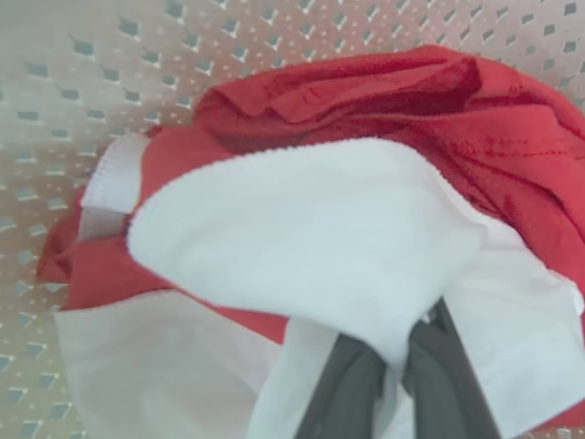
[request] Distance between the basket seen at [357, 0] and the surface at [376, 50] please
A) 0.017 meters
B) 0.035 meters
C) 0.025 meters
D) 0.050 meters
[reply] B)
[request] Distance between the surface at [428, 126] and the surface at [106, 341] please
A) 0.089 meters
B) 0.152 meters
[reply] B)
[request] Distance between the surface at [173, 342] and the surface at [15, 223] please
A) 0.071 meters
B) 0.036 meters
[reply] A)
[request] Distance between the surface at [75, 88] and the surface at [209, 67] please
A) 0.046 meters
B) 0.087 meters
[reply] A)
[request] Range to the surface at [376, 50]?
A) 0.202 meters
B) 0.073 meters
C) 0.103 meters
D) 0.144 meters
[reply] A)
[request] Along the viewing direction, how far away is the basket seen at [357, 0]?
A) 0.170 meters
B) 0.291 meters
[reply] A)
[request] quick q: the surface at [106, 341] under 0.26 meters from the cam?
A) No
B) Yes
[reply] B)
[request] Where along the depth axis is the surface at [209, 67], counting from the camera?
A) 0.364 meters
B) 0.179 meters
[reply] B)
